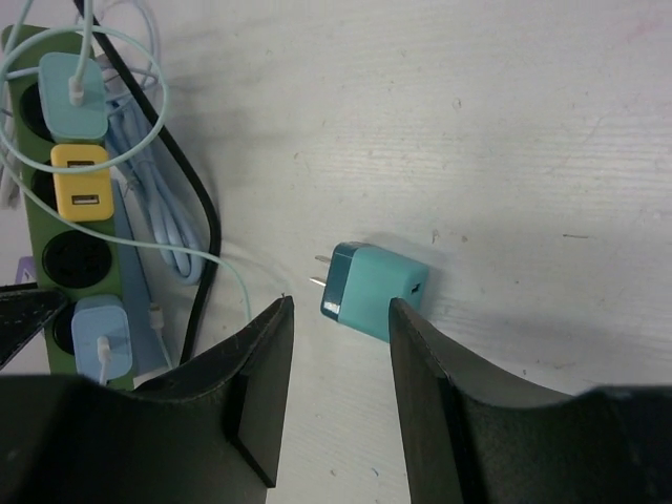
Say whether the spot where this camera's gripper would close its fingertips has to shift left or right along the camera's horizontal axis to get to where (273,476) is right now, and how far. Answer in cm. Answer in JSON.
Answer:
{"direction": "left", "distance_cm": 1.8}

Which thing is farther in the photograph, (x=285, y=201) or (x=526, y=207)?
(x=285, y=201)

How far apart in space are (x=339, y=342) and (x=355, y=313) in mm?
45

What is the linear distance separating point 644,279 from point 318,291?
16.2cm

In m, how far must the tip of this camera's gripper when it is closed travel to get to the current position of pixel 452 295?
0.080

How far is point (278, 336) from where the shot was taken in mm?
119

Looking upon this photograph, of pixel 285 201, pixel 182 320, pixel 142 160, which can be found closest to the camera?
pixel 285 201

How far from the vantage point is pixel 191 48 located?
0.297 m

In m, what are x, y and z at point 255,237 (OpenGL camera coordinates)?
(-0.059, 0.014, -0.275)

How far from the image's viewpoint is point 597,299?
17.3 centimetres

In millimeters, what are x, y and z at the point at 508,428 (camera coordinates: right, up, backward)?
(19, -20, -47)

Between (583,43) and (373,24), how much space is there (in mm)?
104

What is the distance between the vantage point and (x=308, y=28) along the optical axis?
0.242 m

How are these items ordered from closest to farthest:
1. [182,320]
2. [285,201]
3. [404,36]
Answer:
[404,36] → [285,201] → [182,320]

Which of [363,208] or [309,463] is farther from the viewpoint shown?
[309,463]

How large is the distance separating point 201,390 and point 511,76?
18.5cm

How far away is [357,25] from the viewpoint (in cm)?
22.5

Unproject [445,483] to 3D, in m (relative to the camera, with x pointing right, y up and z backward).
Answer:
(0.018, -0.039, -0.072)

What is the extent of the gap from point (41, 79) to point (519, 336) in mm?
275

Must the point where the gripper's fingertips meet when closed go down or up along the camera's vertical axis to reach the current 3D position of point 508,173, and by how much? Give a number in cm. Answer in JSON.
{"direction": "up", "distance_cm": 5.7}

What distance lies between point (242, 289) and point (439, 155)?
0.159m

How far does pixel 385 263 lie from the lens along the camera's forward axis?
199 millimetres

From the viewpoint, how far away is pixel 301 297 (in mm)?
258

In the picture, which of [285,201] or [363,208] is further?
[285,201]

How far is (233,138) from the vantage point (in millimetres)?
280

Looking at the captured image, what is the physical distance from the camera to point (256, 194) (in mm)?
272

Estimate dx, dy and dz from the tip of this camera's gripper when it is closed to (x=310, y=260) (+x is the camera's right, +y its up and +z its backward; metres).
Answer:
(-0.019, 0.016, -0.103)
